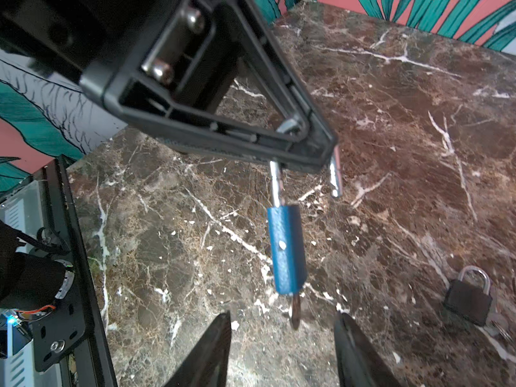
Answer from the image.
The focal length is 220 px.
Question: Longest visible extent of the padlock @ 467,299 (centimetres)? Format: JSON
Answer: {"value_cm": 5.2}

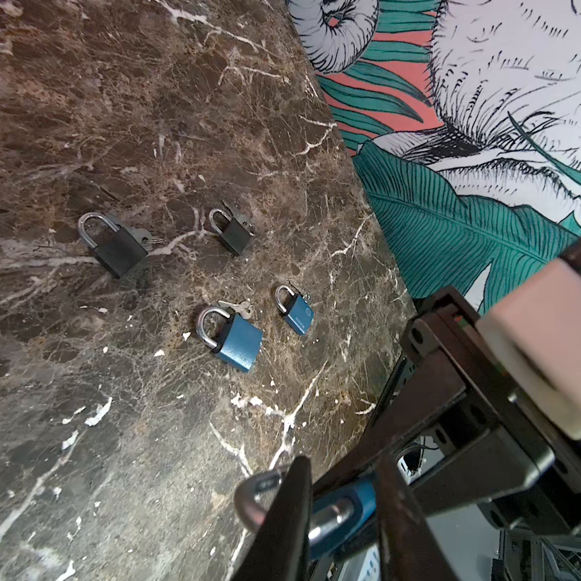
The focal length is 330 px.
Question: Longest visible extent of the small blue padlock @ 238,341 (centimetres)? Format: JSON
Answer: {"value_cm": 6.8}

